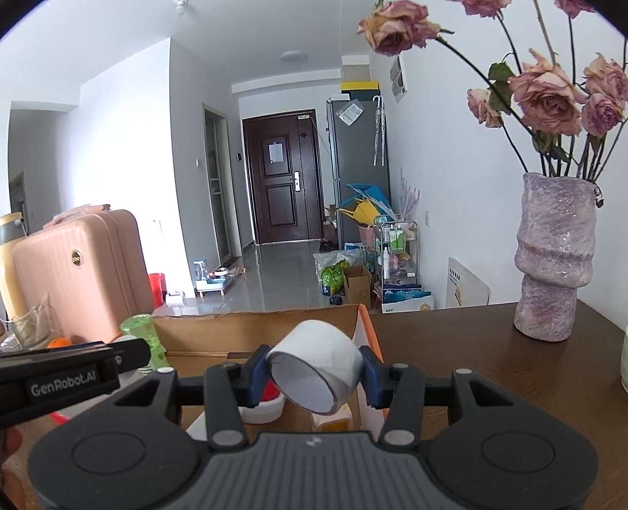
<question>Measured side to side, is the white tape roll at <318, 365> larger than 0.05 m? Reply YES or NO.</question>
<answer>NO</answer>
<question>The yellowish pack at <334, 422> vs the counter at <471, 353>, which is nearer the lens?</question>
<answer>the yellowish pack</answer>
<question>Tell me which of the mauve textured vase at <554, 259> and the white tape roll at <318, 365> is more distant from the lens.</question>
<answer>the mauve textured vase</answer>
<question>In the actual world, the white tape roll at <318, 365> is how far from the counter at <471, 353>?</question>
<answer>~32.3 cm</answer>
